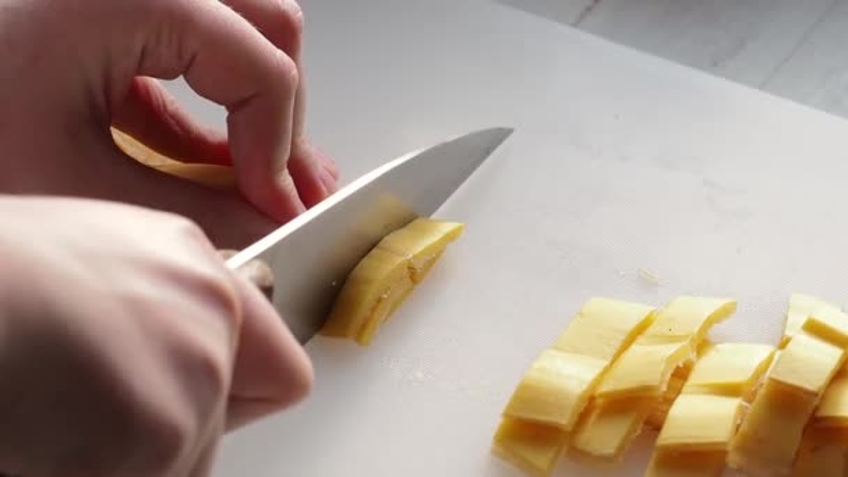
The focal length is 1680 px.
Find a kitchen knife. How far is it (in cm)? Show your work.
Position in the image: (359, 225)
Opposite edges: (269, 294), (512, 130)
Size in pixels = sqrt((512 - 269)^2 + (294 - 130)^2) = 293 px
Actual size: about 9.1 cm
Depth = focal length * actual size / size in pixels = 1680 * 9.1 / 293 = 52.2 cm
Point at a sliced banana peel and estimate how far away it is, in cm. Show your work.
Position in the image: (388, 278)
Opposite edges: (331, 336), (444, 221)
Size in pixels = sqrt((444 - 331)^2 + (336 - 221)^2) = 161 px
Actual size: about 5.1 cm
Depth = focal length * actual size / size in pixels = 1680 * 5.1 / 161 = 53.2 cm
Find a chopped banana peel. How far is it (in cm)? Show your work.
Position in the image: (645, 377)
Opposite edges: (580, 456), (706, 299)
Size in pixels = sqrt((706 - 580)^2 + (456 - 299)^2) = 201 px
Actual size: about 6.0 cm
Depth = focal length * actual size / size in pixels = 1680 * 6.0 / 201 = 50.1 cm
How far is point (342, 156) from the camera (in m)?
0.577
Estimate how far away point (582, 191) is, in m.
0.565
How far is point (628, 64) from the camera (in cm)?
60.2
